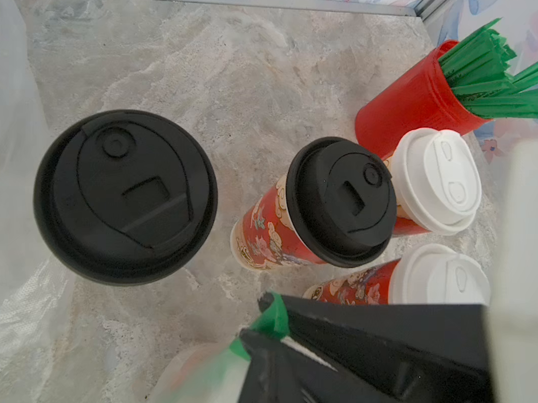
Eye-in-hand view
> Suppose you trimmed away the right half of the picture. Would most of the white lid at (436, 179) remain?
No.
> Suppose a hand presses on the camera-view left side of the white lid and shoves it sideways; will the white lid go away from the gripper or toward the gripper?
Away from the gripper.
